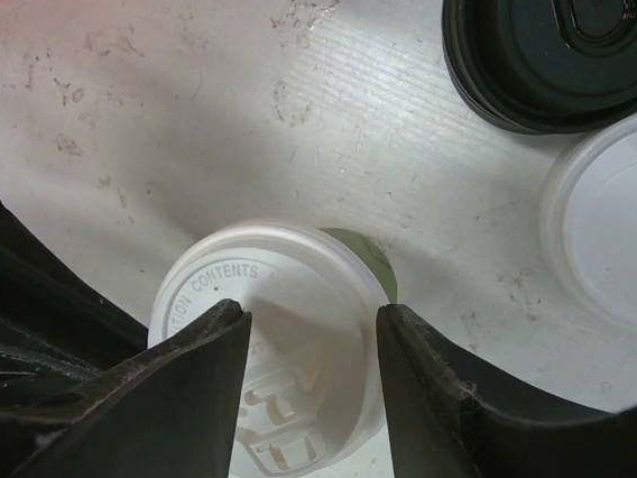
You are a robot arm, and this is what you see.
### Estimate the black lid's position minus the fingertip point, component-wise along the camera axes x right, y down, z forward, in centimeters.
(8.6, -8.6, 1.4)

